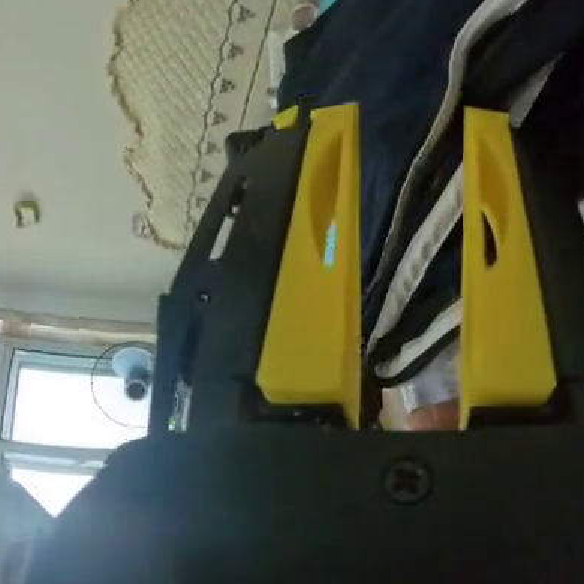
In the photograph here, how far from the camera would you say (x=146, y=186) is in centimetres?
231.7

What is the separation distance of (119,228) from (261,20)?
1.534 m

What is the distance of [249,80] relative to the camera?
183.1 cm

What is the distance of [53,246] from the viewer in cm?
266.3

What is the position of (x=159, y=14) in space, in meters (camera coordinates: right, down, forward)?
(-0.679, -1.167, 1.608)

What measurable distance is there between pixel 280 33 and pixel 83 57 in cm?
99.6

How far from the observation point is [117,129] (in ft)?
6.739

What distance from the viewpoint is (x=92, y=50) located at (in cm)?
173.5

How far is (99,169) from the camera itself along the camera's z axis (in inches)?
88.45

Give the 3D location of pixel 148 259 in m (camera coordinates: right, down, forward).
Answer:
(-0.937, -0.171, 2.753)

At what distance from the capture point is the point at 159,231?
2568mm

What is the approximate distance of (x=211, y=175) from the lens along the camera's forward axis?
7.290ft

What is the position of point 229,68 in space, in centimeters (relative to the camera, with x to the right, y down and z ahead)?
(-33.9, -100.5, 179.1)

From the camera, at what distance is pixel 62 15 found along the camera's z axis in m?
1.598
